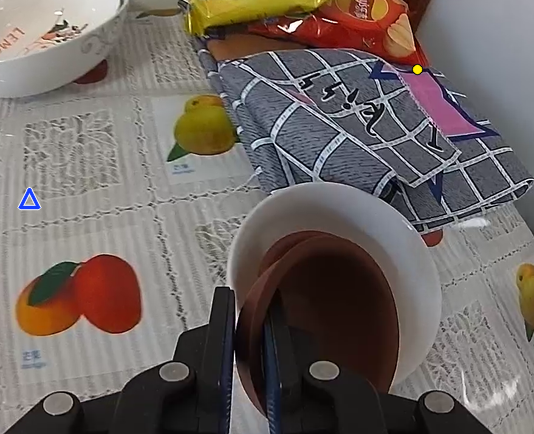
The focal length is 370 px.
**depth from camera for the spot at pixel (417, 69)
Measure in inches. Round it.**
The camera is 15 in from the spot at pixel (417, 69).

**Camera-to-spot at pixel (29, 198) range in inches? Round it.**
Its depth is about 9 in.

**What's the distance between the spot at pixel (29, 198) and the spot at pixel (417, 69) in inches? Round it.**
Straight line: 16 in.

